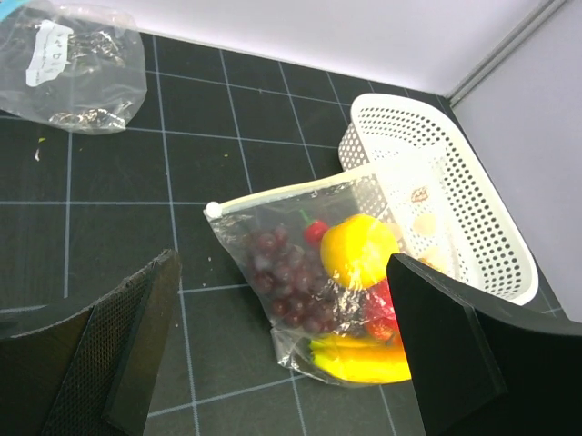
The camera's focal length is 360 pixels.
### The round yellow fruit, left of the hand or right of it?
Right.

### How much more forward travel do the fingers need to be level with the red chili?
14.0 centimetres.

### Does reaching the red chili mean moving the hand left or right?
Right.

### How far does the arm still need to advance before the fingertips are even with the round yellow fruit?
11.7 centimetres.

